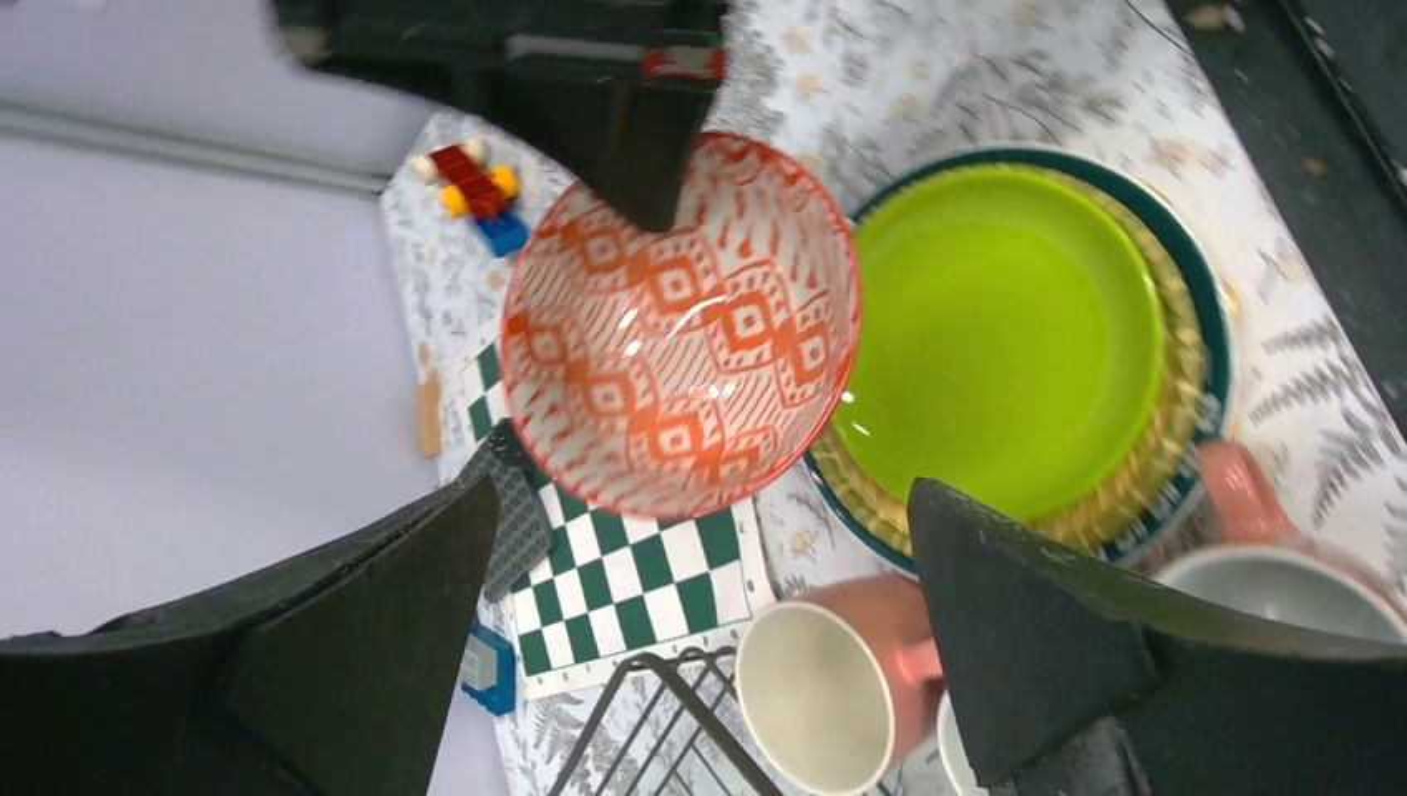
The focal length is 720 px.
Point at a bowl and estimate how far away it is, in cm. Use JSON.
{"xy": [681, 330], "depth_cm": 25.6}
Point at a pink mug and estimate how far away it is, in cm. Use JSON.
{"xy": [837, 654], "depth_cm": 35.8}
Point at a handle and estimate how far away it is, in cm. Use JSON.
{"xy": [1253, 514], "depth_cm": 22.0}
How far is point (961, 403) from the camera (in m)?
0.322
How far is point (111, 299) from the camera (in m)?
0.616
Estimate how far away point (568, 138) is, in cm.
20.2
